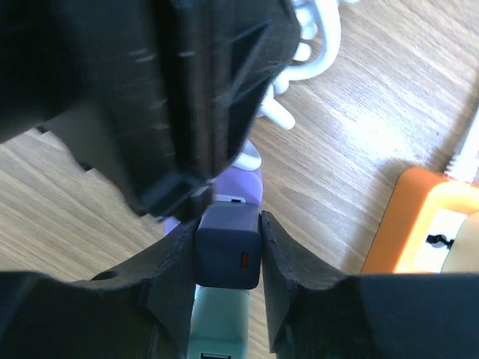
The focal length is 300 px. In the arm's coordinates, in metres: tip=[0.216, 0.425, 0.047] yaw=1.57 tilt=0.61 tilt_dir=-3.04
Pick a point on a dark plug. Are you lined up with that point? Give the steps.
Dark plug: pixel (228, 258)
Going straight down, the gripper lands at: (230, 219)
Gap right in the image ≈ 0.002 m
Gap up in the image ≈ -0.005 m
Image right, in the arm's axes = (cos(yaw), sin(yaw)) = (cos(1.57), sin(1.57)) = (0.001, 1.000)
Image up, in the arm's axes = (-sin(yaw), cos(yaw)) = (-1.000, 0.001)
Move = gap right × image right + gap up × image up = 0.002 × (0.001, 1.000) + (-0.005) × (-1.000, 0.001) = (0.005, 0.002) m
New position = tip + move = (0.216, 0.425) + (0.005, 0.002) = (0.221, 0.427) m
Length of the move = √(0.005² + 0.002²) = 0.005 m
Lined up (within 0.02 m)? 0.005 < 0.02, so yes
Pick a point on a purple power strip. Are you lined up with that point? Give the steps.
Purple power strip: pixel (251, 180)
Going straight down, the gripper lands at: (230, 219)
Gap right in the image ≈ 0.010 m
Gap up in the image ≈ 0.018 m
Image right, in the arm's axes = (cos(yaw), sin(yaw)) = (cos(1.57), sin(1.57)) = (0.001, 1.000)
Image up, in the arm's axes = (-sin(yaw), cos(yaw)) = (-1.000, 0.001)
Move = gap right × image right + gap up × image up = 0.010 × (0.001, 1.000) + 0.018 × (-1.000, 0.001) = (-0.018, 0.010) m
New position = tip + move = (0.216, 0.425) + (-0.018, 0.010) = (0.198, 0.435) m
Length of the move = √((-0.018)² + 0.010²) = 0.021 m
Lined up (within 0.02 m)? 0.021 ≥ 0.02, so no
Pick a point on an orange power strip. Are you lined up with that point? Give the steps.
Orange power strip: pixel (426, 225)
Going straight down, the gripper lands at: (230, 219)
Gap right in the image ≈ 0.095 m
Gap up in the image ≈ -0.001 m
Image right, in the arm's axes = (cos(yaw), sin(yaw)) = (cos(1.57), sin(1.57)) = (0.001, 1.000)
Image up, in the arm's axes = (-sin(yaw), cos(yaw)) = (-1.000, 0.001)
Move = gap right × image right + gap up × image up = 0.095 × (0.001, 1.000) + (-0.001) × (-1.000, 0.001) = (0.001, 0.095) m
New position = tip + move = (0.216, 0.425) + (0.001, 0.095) = (0.217, 0.520) m
Length of the move = √(0.001² + 0.095²) = 0.095 m
Lined up (within 0.02 m)? 0.095 ≥ 0.02, so no
